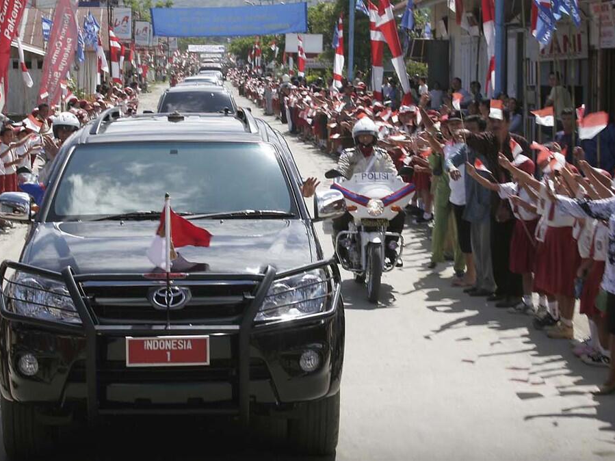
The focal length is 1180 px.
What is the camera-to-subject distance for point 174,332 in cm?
590

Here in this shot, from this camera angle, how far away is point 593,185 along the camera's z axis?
826cm

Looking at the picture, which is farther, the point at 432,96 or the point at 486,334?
the point at 432,96

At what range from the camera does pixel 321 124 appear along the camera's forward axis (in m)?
32.9

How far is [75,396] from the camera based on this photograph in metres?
5.97

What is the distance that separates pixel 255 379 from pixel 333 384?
1.74ft

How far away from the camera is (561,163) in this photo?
944 centimetres

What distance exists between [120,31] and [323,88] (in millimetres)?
31023

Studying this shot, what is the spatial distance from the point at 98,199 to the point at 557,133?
11573 millimetres

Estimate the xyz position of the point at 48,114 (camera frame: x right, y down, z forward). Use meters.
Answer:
(-4.53, -2.03, 20.48)

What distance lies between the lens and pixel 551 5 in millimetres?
15256

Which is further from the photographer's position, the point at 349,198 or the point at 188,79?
the point at 188,79

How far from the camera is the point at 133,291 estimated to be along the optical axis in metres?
6.02

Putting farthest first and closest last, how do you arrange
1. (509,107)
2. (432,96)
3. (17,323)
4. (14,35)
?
(432,96)
(509,107)
(14,35)
(17,323)

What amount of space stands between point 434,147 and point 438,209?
86 cm

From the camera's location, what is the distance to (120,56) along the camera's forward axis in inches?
2429

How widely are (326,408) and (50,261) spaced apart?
1.70 metres

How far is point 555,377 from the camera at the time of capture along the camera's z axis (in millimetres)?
8636

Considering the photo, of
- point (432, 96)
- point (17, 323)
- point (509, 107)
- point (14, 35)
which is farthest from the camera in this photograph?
point (432, 96)

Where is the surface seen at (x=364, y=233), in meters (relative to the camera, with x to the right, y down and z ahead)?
(0.57, 0.03, 11.92)

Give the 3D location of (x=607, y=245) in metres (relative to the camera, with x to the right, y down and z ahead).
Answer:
(2.13, 0.11, 8.40)

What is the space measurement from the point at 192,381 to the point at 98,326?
0.55 m

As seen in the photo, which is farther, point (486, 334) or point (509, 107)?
point (509, 107)
